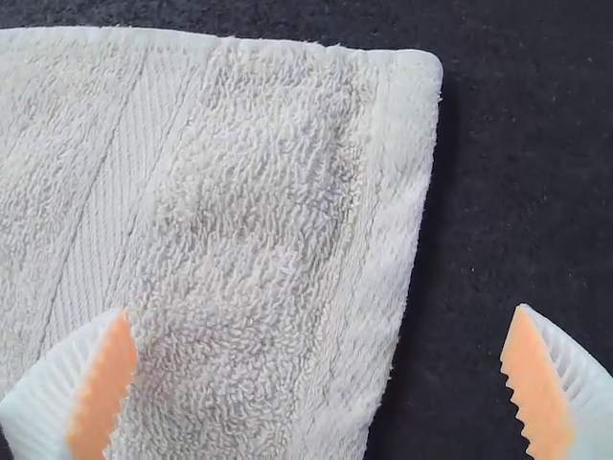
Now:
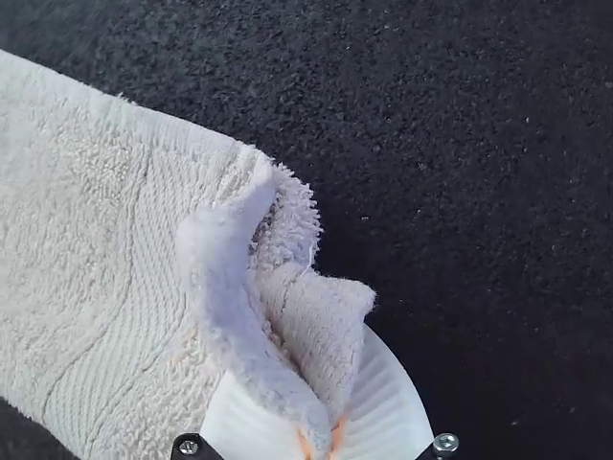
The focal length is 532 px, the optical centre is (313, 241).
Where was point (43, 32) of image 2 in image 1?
out of view
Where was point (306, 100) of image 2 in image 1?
out of view
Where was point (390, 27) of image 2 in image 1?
out of view
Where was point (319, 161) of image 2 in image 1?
out of view
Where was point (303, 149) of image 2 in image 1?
out of view
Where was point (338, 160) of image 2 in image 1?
out of view
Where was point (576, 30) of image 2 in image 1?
out of view
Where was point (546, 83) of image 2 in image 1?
out of view
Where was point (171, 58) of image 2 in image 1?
out of view
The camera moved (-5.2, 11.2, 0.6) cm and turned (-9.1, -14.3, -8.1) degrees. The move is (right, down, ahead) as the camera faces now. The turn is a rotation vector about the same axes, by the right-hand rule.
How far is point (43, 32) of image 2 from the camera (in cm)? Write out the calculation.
Same point in image 1: out of view, so can't triangulate
Estimated depth ≈ 16.0 cm
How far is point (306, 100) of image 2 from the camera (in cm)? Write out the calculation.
Same point in image 1: out of view, so can't triangulate
Estimated depth ≈ 12.5 cm
